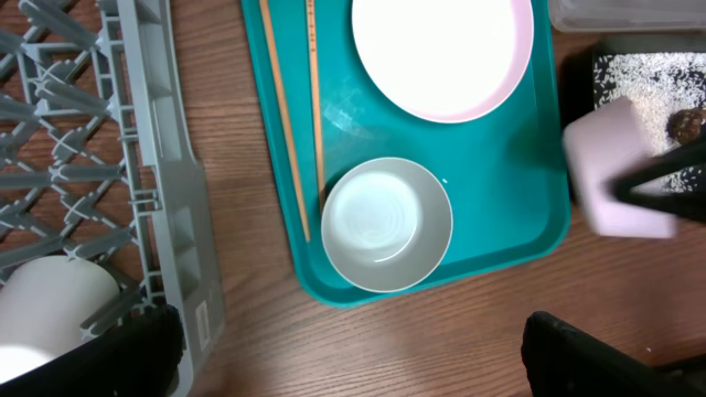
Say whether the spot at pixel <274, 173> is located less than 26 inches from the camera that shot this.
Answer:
Yes
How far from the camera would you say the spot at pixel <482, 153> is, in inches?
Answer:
The spot at pixel <482, 153> lies at roughly 14.9 inches from the camera.
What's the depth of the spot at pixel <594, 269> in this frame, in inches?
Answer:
Measured from the camera, the spot at pixel <594, 269> is 16.7 inches away.
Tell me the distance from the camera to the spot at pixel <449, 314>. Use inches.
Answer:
The distance from the camera to the spot at pixel <449, 314> comes out to 15.4 inches.
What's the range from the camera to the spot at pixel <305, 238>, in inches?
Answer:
In this image, the depth of the spot at pixel <305, 238> is roughly 13.7 inches.
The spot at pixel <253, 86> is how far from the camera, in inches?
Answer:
From the lens, the spot at pixel <253, 86> is about 13.0 inches away.
